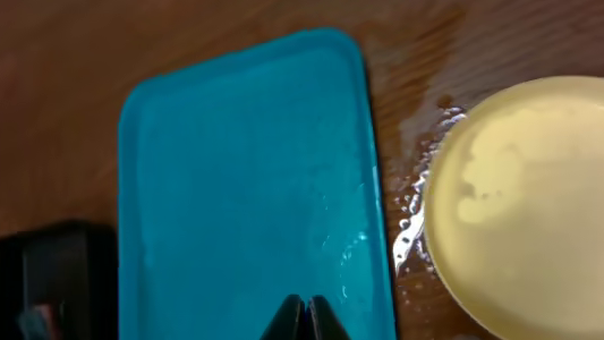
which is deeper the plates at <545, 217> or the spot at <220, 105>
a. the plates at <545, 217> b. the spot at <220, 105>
b.

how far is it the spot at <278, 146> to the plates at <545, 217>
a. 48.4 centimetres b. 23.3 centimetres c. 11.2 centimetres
b.

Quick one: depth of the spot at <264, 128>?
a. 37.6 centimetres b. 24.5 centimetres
a.

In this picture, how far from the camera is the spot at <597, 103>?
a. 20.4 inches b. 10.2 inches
b.

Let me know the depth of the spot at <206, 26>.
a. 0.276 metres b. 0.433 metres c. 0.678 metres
b.

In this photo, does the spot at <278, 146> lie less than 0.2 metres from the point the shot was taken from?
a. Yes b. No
b.

